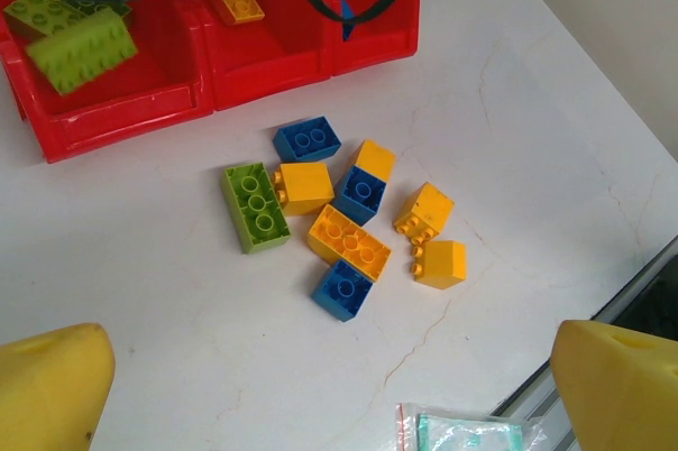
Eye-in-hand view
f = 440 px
If the photo is cropped starting at the lower edge, would the single orange brick located at column 238, row 2 be removed before the orange-yellow brick located at column 303, row 186? no
In standard image coordinates, where y grows downward, which of the long lime green brick located at column 256, row 206 or the single orange brick located at column 238, row 2 has the smaller y value? the single orange brick
